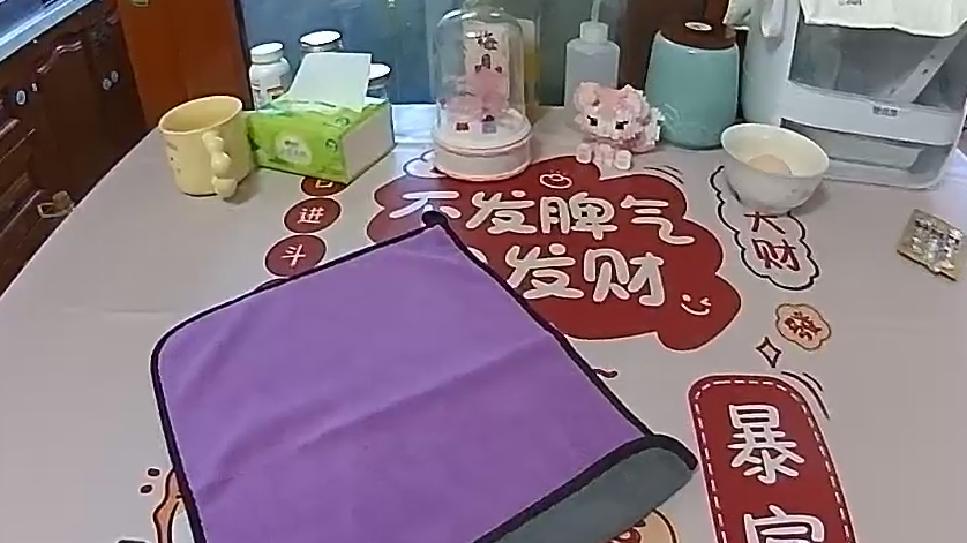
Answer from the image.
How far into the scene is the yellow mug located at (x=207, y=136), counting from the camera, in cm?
67.1
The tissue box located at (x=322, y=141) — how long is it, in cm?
15.7
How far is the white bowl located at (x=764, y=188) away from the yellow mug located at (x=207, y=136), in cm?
56.4
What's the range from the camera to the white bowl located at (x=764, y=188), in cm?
65.0
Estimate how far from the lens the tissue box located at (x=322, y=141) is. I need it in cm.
70.6
